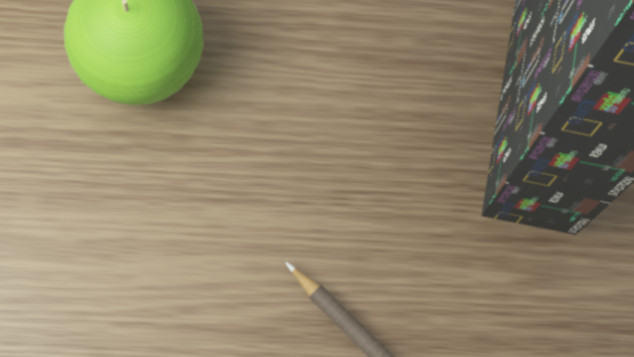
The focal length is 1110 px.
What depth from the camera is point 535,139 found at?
500 millimetres

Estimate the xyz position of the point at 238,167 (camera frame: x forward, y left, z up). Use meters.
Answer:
(0.635, 0.045, 0.006)

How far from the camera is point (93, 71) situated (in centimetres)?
59.3

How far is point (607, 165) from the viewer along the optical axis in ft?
1.684

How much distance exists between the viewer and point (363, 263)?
2.040ft

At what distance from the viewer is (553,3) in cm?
52.4

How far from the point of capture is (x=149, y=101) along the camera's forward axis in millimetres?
614

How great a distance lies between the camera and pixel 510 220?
0.628 metres

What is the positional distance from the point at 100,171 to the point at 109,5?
0.324 feet

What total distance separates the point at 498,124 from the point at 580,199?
8.7 centimetres

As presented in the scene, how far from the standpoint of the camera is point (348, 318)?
60.3 centimetres

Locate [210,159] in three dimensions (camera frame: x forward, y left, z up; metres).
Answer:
(0.636, 0.061, 0.011)

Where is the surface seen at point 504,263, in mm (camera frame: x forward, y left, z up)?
(625, -106, -48)

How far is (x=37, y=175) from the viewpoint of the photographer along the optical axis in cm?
62.9
